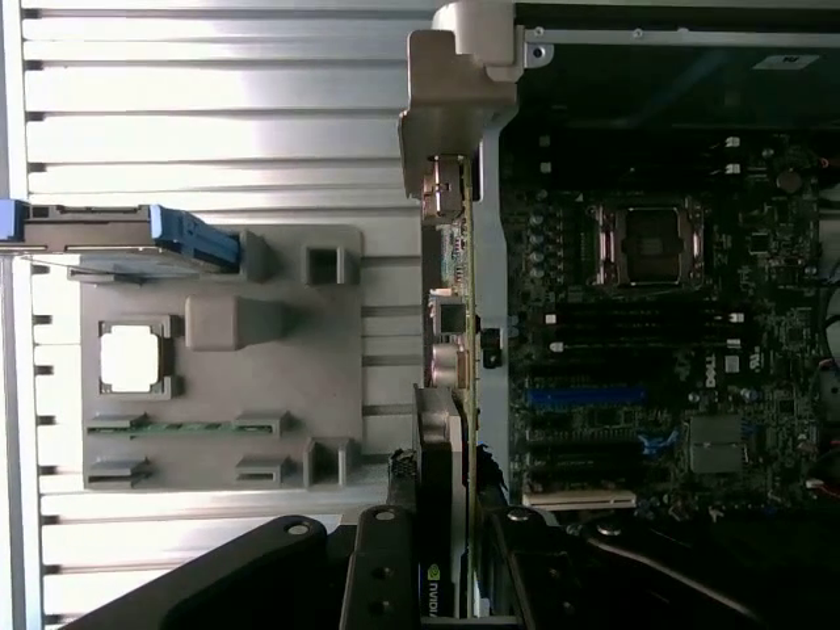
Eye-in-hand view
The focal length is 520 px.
To bring the motherboard near (666, 353) to the horizontal middle of the image, push it to the left.
Toward the motherboard near (666, 353), the processor socket must move in the image in this vertical direction: down.
For the processor socket to be centred across the width of the image, it must move to the left.
